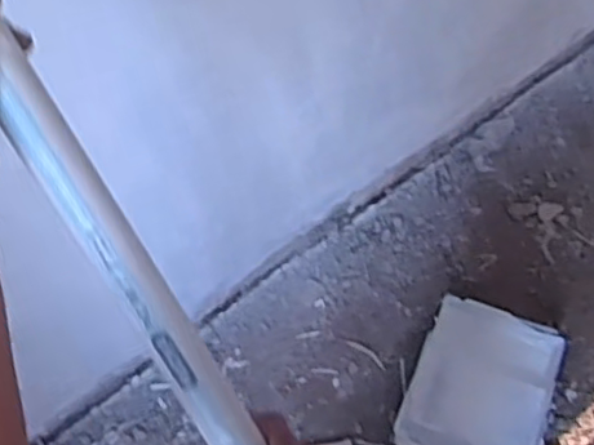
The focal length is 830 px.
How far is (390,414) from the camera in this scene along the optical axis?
1601mm

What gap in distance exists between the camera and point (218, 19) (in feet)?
3.79

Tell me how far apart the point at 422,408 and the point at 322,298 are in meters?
0.32

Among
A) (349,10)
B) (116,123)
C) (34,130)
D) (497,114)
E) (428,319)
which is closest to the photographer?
(34,130)

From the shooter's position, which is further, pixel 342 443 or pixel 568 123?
pixel 568 123

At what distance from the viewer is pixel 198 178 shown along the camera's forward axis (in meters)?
1.37

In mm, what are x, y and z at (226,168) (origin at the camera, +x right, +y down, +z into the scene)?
(-117, -90, 1401)

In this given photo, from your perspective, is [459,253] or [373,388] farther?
[459,253]

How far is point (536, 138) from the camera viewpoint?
2028 millimetres

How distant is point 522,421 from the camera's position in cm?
158.0

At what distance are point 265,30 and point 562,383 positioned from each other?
3.032 ft

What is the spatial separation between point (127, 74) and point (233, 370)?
2.522 feet

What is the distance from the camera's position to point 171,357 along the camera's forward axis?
1.645ft

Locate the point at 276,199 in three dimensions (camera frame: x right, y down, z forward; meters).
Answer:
(-0.037, -0.043, 1.554)

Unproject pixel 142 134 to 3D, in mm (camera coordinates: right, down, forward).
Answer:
(-218, -123, 1187)

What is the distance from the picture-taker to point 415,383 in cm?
162.5

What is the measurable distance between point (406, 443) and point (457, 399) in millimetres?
138

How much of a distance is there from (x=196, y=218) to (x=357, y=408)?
0.50 meters

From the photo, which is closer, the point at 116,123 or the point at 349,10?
the point at 116,123

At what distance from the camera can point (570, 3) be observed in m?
1.87

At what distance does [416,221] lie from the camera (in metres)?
1.88

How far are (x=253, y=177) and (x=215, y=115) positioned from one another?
0.19 metres

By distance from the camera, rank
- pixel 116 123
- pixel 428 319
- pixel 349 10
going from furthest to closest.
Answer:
pixel 428 319
pixel 349 10
pixel 116 123
